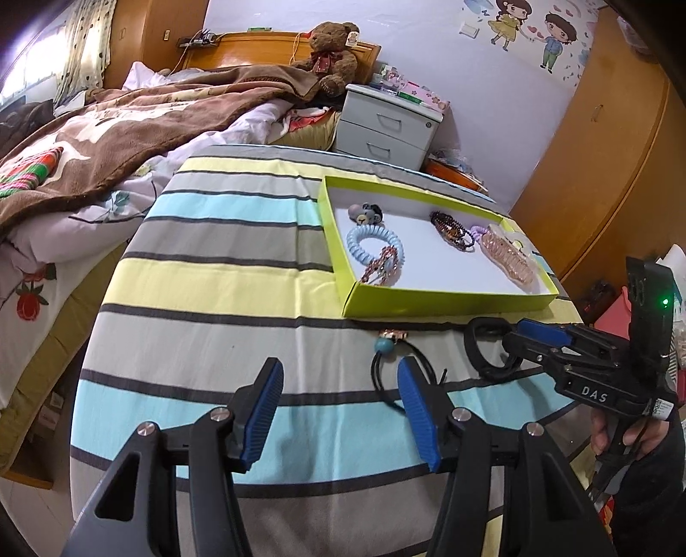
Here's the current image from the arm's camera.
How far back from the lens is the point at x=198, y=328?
15 centimeters.
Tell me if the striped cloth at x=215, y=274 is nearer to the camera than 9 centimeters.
No.
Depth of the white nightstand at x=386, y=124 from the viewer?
87 centimeters.
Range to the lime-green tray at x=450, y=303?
19 centimeters.
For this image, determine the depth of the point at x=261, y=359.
15 centimeters.
